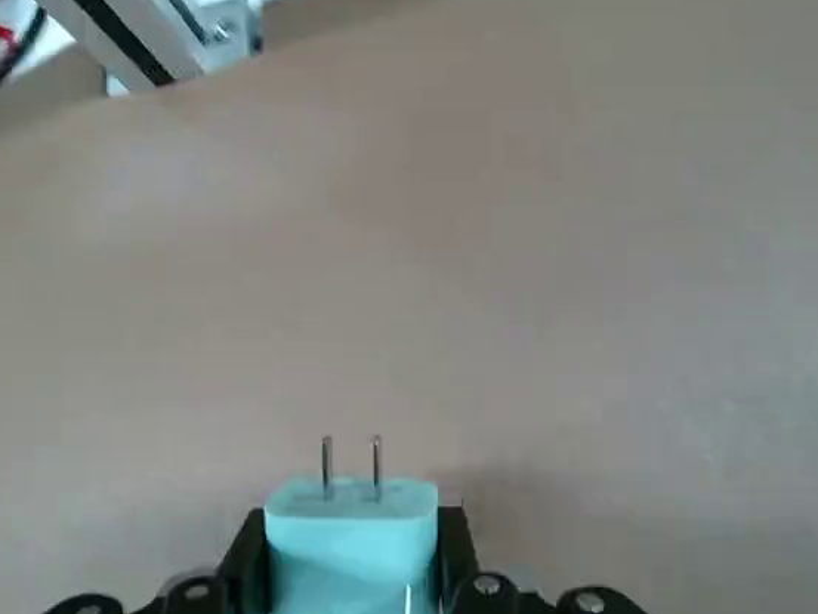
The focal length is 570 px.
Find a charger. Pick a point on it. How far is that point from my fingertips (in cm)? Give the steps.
Where the fingertips would meet: pixel (361, 530), depth ≈ 15.6 cm
Charger: pixel (352, 540), depth ≈ 12.4 cm
Forward = object depth − fingertip depth = 12.4 − 15.6 = -3.2 cm
Right of the fingertips ≈ 0.0 cm
Down from the fingertips ≈ -0.9 cm
Distance = √(forward² + right² + down²) = √((-3.2)² + 0.0² + (-0.9)²) = 3.3 cm
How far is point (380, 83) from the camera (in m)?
0.249
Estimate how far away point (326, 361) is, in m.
0.224
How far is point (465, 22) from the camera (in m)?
0.248
